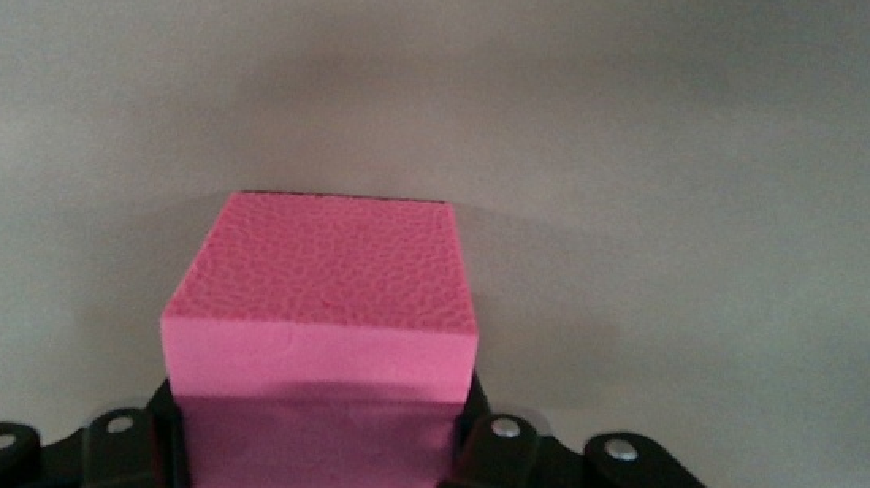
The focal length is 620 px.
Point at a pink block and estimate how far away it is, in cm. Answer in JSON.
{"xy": [319, 322], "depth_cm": 11.4}
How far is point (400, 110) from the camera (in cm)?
15.8
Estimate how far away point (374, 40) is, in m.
0.150
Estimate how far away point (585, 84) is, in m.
0.153
